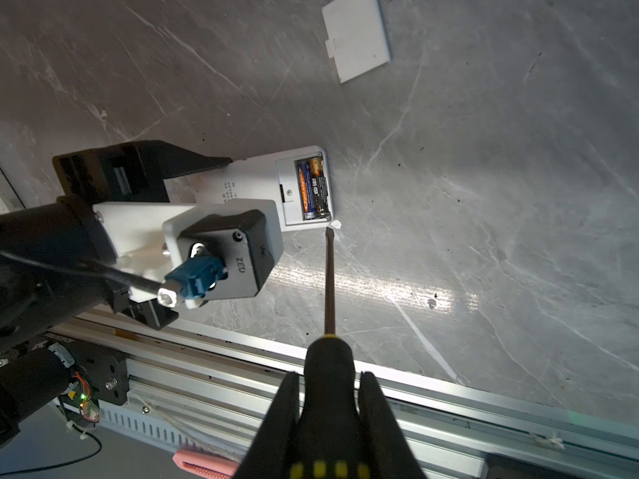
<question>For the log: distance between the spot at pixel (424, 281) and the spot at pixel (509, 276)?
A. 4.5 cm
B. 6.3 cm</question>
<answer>B.</answer>
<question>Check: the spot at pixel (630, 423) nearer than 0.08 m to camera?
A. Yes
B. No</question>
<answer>B.</answer>
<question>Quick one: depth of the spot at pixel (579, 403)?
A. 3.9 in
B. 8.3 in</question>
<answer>B.</answer>
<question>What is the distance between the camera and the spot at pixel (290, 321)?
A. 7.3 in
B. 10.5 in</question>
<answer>B.</answer>
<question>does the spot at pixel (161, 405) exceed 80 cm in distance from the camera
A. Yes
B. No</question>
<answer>B.</answer>
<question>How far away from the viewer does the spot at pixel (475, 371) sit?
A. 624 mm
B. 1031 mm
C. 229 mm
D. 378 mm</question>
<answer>C.</answer>
